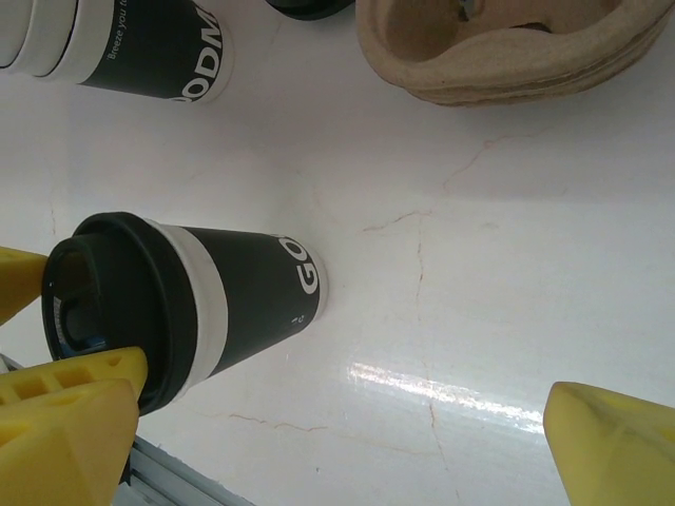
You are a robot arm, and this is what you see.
The vector from the brown pulp holder near (506, 47) to the surface at (322, 430) has a length of 9.4 inches.
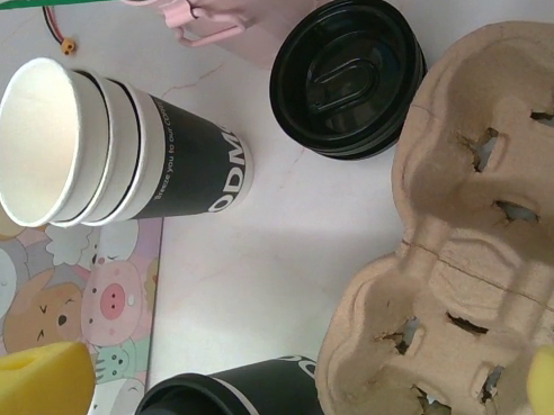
The vector from the surface at (386, 306) to the surface at (512, 267) has a length of 2.8 inches.
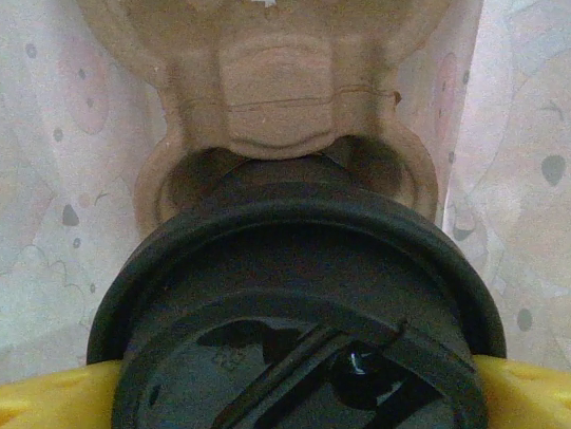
The vector from the surface at (193, 352) to the takeout coffee near (296, 356) has a length of 0.7 inches.
